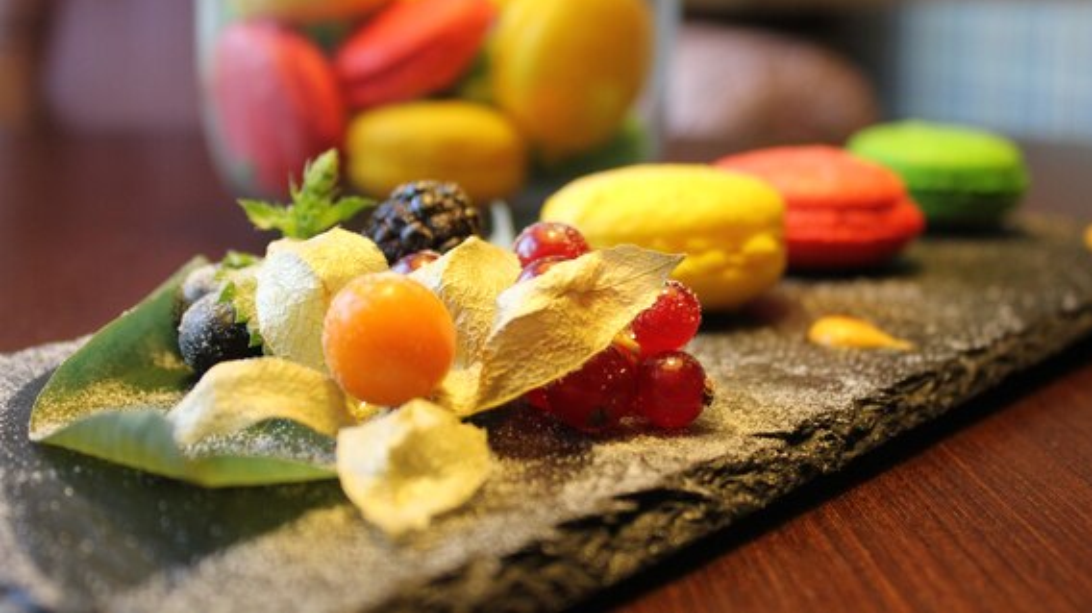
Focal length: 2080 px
Please tell me how long the macaron near (685, 223) is. Answer in cm.
=> 4.5
Before I go further, how long is the green macaron near (948, 170) (cm)?
=> 4.2
The red macaron near (835, 204) — real length (cm)?
=> 4.1
Find the distance between the green macaron near (948, 170) and the red macaron near (835, 204). Answer in cm.
=> 5.9
In the actual world, the blackberry near (423, 220) is how far from the macaron near (685, 223) (cm)?
=> 5.5
Figure out whether the green macaron near (948, 170) or the blackberry near (423, 220) is nearer the camera.
=> blackberry
